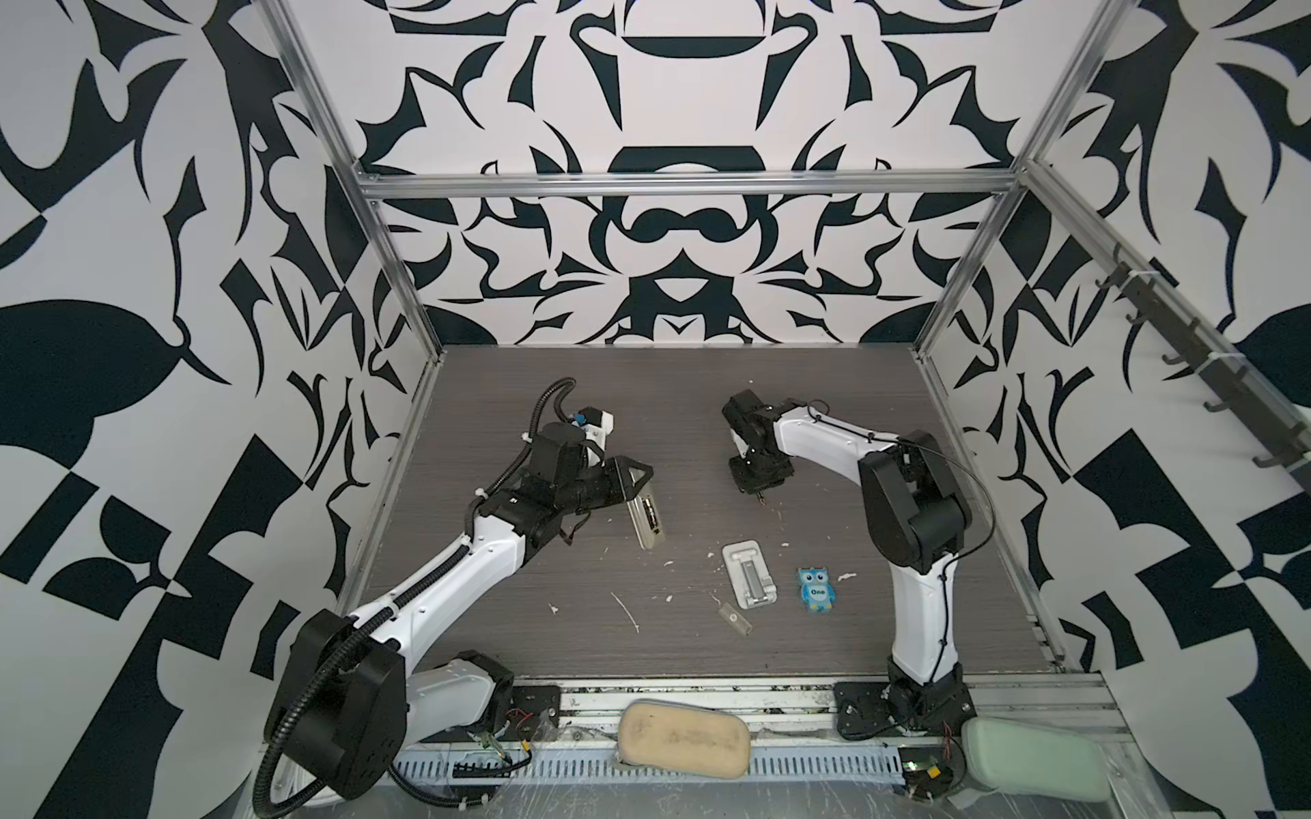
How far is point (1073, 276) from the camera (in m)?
0.839
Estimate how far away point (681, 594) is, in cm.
86.5
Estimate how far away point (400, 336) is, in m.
1.140
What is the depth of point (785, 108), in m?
0.867
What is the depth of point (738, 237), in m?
1.062
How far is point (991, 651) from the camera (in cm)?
80.5
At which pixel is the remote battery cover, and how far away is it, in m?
(728, 612), 0.844 m
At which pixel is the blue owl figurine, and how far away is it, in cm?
(816, 591), 85.2 cm
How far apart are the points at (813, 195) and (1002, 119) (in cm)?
32.4
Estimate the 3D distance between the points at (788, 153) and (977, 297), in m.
0.514
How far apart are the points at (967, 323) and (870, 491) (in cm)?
75.4
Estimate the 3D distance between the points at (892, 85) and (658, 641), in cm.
97.2
